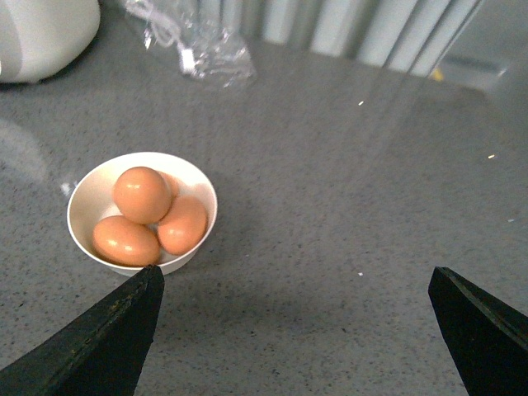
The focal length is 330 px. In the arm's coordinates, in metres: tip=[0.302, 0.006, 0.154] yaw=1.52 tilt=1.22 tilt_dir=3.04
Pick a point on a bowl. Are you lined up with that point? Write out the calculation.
Bowl: at (91, 204)
Where the gripper would land if lowered straight down: (236, 392)
Gap right in the image ≈ -0.140 m
Gap up in the image ≈ 0.133 m
Image right, in the arm's axes = (cos(yaw), sin(yaw)) = (cos(1.52), sin(1.52)) = (0.051, 0.999)
Image up, in the arm's axes = (-sin(yaw), cos(yaw)) = (-0.999, 0.051)
Move = gap right × image right + gap up × image up = -0.140 × (0.051, 0.999) + 0.133 × (-0.999, 0.051) = (-0.140, -0.133) m
New position = tip + move = (0.302, 0.006) + (-0.140, -0.133) = (0.162, -0.127) m
Distance to move = √((-0.140)² + (-0.133)²) = 0.193 m
Lined up (within 0.02 m)? 0.193 ≥ 0.02, so no
